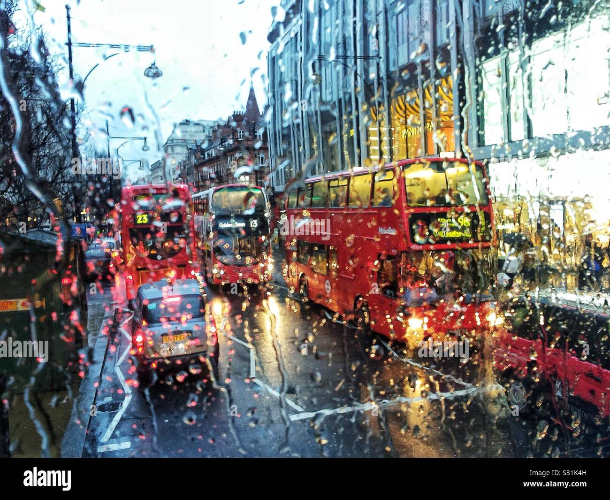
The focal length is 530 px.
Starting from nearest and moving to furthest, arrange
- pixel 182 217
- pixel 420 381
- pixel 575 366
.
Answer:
pixel 575 366 → pixel 420 381 → pixel 182 217

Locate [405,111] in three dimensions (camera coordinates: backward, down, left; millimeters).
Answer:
(-24172, -6282, -4552)

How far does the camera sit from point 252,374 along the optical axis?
28.3ft

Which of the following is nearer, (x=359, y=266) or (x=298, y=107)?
(x=359, y=266)

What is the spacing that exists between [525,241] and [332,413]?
13193 millimetres

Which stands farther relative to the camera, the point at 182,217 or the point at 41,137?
the point at 182,217

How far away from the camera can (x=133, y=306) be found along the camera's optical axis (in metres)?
15.9

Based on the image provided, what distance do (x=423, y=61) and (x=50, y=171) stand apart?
1502 cm

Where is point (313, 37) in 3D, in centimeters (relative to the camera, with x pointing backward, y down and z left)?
(-3152, -1253, -48)

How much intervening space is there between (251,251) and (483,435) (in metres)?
13.0

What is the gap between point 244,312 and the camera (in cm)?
1433

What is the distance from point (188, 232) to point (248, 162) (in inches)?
1364

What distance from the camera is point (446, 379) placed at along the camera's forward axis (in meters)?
8.02

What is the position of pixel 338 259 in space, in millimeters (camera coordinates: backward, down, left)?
(-12781, 236, -802)

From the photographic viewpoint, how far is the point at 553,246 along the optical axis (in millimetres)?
17125

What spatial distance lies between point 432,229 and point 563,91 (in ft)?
30.7

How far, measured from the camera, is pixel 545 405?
5855mm

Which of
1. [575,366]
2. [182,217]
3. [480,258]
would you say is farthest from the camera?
[182,217]

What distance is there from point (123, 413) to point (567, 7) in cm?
1579

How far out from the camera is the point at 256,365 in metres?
9.16

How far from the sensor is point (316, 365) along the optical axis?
9.12 metres

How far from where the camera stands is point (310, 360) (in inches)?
371

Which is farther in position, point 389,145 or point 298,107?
point 298,107
